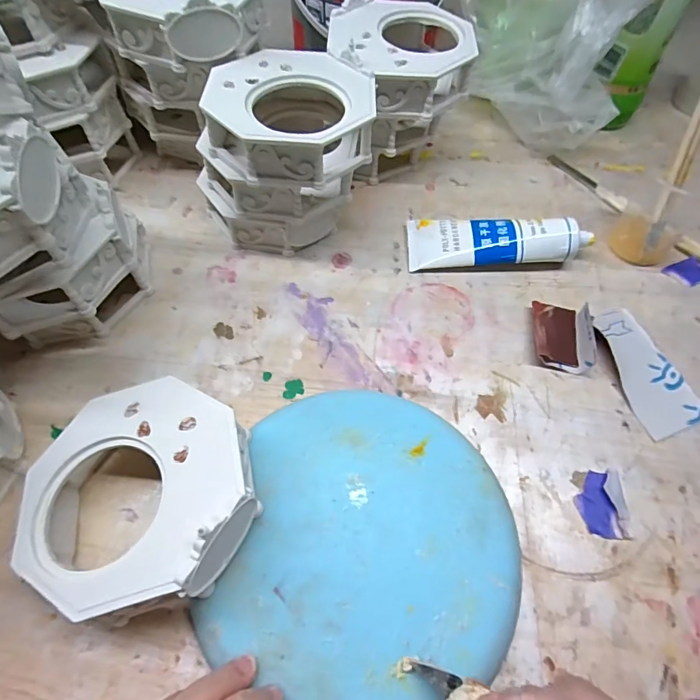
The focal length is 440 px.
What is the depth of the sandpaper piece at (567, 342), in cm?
32.5
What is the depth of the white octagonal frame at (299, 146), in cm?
31.9
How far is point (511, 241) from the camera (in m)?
0.344
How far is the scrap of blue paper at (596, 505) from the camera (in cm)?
26.9
